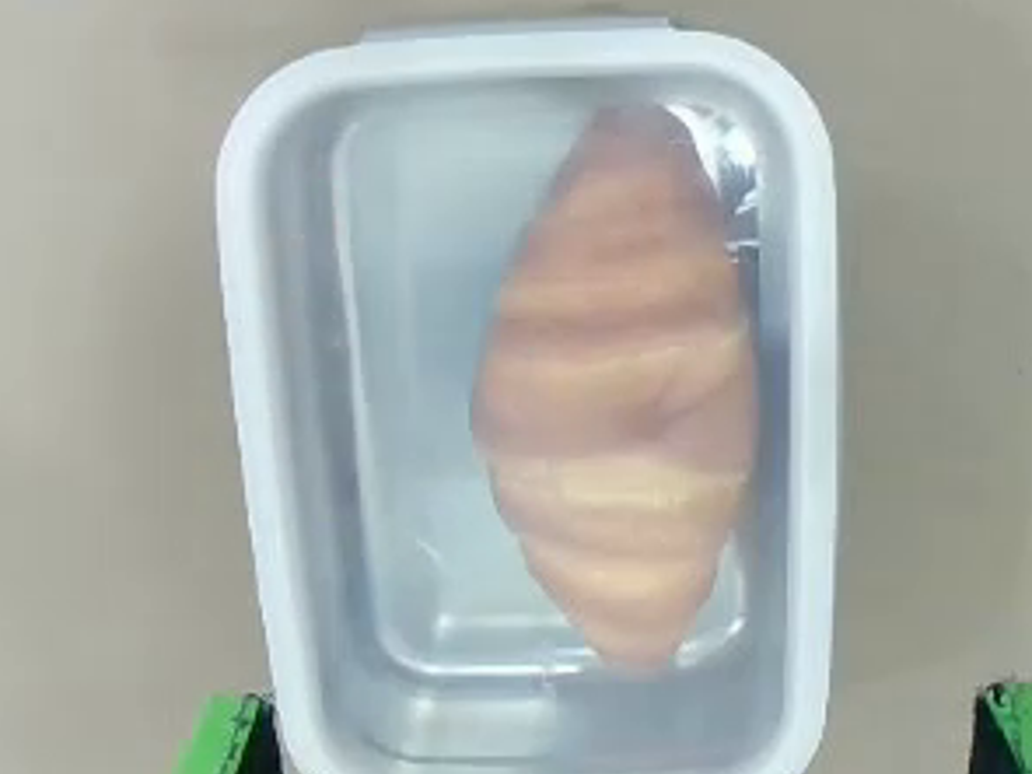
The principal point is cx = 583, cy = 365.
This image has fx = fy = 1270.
1. What is the position of the croissant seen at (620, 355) in cm, measured from the camera along the axes x right, y down, z forward?
(0.9, -0.2, 29.1)
